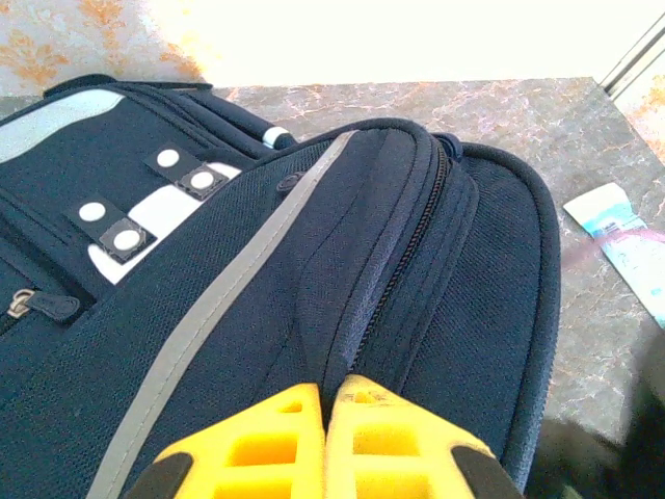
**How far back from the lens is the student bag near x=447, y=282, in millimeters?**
Maybe 114 millimeters.

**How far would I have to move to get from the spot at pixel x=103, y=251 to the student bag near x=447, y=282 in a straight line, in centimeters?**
It's about 25.4 centimeters.

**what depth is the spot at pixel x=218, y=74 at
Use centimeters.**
Around 44.3 centimeters.

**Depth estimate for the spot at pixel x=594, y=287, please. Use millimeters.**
It's 424 millimeters away.

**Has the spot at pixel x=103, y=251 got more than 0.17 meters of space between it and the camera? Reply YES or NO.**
YES

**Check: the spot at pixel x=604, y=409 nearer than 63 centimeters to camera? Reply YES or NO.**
YES

